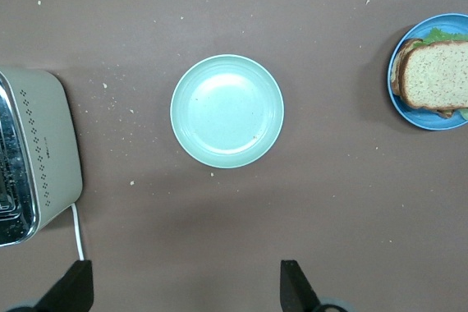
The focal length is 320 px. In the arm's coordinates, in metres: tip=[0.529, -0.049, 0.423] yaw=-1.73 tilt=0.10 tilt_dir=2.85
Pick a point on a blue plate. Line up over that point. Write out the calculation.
Blue plate: pixel (227, 103)
Spot straight below the gripper: (205, 136)
Offset right in the image ≈ 0.040 m
Offset up in the image ≈ 0.057 m
Image right, in the arm's axes = (cos(yaw), sin(yaw)) = (cos(-1.73), sin(-1.73)) = (-0.159, -0.987)
Image up, in the arm's axes = (-sin(yaw), cos(yaw)) = (0.987, -0.159)
Move = offset right · image right + offset up · image up = 0.040 · (-0.159, -0.987) + 0.057 · (0.987, -0.159) = (0.050, -0.049) m
Goal = tip + move = (0.529, -0.049) + (0.050, -0.049) = (0.579, -0.098) m
Length of the move = √(0.050² + (-0.049)²) = 0.070 m
Lined up already (within 0.02 m)? 0.070 ≥ 0.02, so no
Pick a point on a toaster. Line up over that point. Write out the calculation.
Toaster: pixel (12, 167)
Spot straight below the gripper: (205, 136)
Offset right in the image ≈ -0.246 m
Offset up in the image ≈ -0.009 m
Image right, in the arm's axes = (cos(yaw), sin(yaw)) = (cos(-1.73), sin(-1.73)) = (-0.159, -0.987)
Image up, in the arm's axes = (-sin(yaw), cos(yaw)) = (0.987, -0.159)
Move = offset right · image right + offset up · image up = -0.246 · (-0.159, -0.987) + (-0.009) · (0.987, -0.159) = (0.030, 0.244) m
Goal = tip + move = (0.529, -0.049) + (0.030, 0.244) = (0.559, 0.195) m
Length of the move = √(0.030² + 0.244²) = 0.246 m
Lined up already (within 0.02 m)? 0.246 ≥ 0.02, so no
